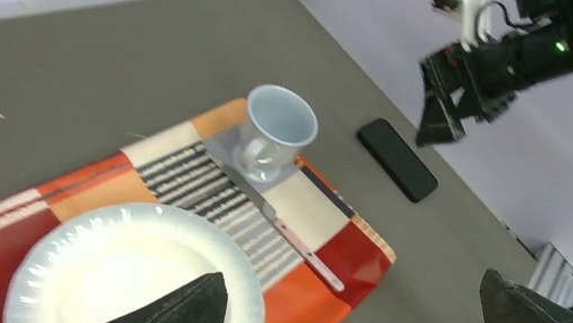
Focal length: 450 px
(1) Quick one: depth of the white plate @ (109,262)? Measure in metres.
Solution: 0.409 meters
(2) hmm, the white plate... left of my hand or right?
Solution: left
